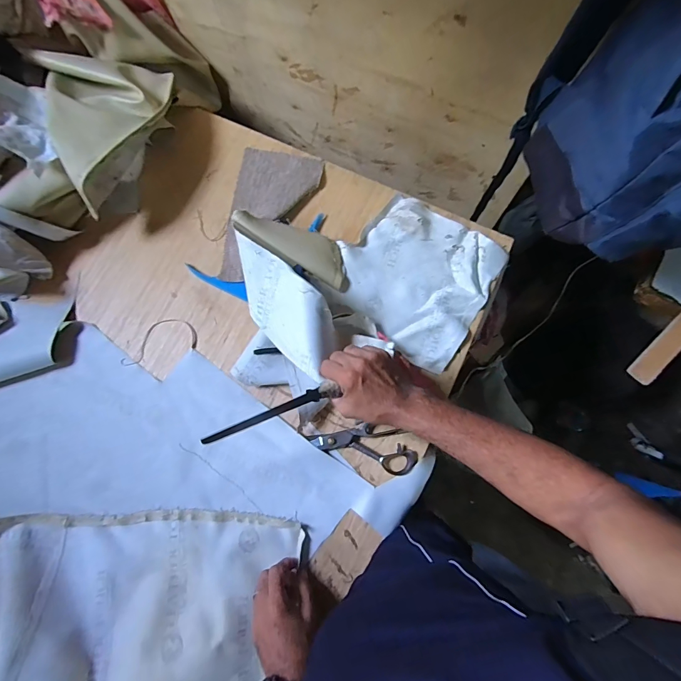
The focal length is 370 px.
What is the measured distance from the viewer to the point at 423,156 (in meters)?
0.734

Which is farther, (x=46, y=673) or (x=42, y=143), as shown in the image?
(x=42, y=143)

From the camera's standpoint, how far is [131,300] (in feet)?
2.082

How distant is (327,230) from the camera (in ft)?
2.121

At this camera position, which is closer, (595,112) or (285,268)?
(595,112)

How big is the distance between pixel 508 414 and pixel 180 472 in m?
1.117

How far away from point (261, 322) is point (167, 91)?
456 millimetres

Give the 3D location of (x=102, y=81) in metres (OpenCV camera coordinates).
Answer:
(-0.395, -0.430, 0.615)

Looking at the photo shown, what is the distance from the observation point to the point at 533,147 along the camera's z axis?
0.512 metres

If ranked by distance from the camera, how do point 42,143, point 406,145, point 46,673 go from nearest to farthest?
point 46,673 → point 42,143 → point 406,145

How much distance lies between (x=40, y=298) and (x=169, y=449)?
350 millimetres

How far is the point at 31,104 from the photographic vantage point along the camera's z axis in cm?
61.8

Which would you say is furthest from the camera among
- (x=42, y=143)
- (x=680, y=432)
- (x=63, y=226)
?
(x=680, y=432)

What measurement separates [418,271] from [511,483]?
36.6 centimetres

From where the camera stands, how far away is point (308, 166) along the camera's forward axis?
67.3cm

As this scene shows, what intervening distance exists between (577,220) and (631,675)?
481 mm

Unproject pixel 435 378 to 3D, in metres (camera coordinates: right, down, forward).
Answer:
(0.155, 0.063, 0.605)

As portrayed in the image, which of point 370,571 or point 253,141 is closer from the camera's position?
point 370,571

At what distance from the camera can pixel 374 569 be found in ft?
1.690

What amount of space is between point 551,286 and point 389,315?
1008 millimetres

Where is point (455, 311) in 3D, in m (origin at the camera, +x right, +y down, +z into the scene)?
(0.192, -0.048, 0.616)

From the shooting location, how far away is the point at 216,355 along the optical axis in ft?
2.003

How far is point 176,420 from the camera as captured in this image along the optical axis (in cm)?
59.3
